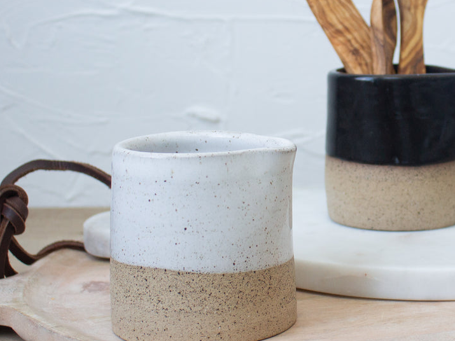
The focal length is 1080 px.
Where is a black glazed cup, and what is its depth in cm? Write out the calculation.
Location: (398, 149)
Opposite edges: (382, 228), (428, 65)
Size in pixels = √((428 - 382)² + (228 - 65)²) = 169 px
Physical size ≈ 9.0 cm
Distance = focal length · physical size / size in pixels = 1080 · 9.0 / 169 = 57.5 cm
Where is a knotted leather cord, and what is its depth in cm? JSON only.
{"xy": [18, 213], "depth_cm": 53.5}
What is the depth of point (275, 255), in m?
0.461
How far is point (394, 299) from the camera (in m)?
0.510
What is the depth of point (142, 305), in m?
0.453
